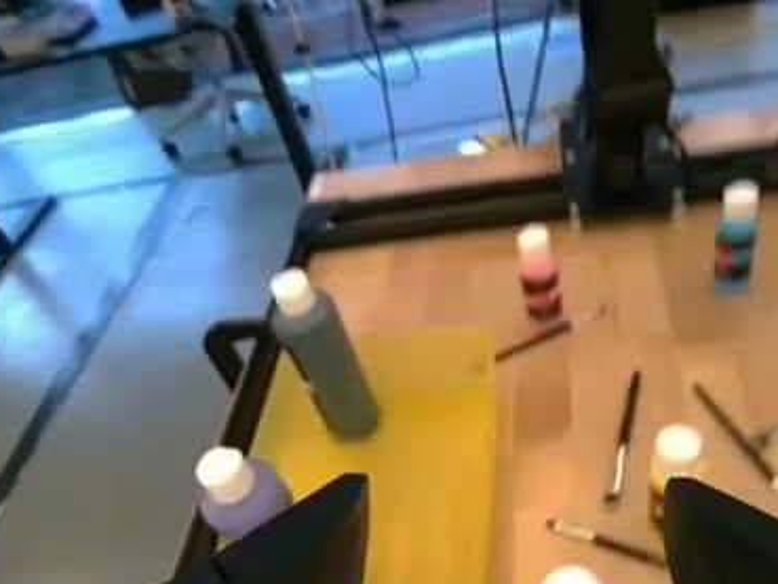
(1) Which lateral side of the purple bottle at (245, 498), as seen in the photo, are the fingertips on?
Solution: right
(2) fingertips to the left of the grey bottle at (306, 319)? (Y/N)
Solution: N
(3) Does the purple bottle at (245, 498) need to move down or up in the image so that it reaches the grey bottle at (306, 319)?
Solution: up
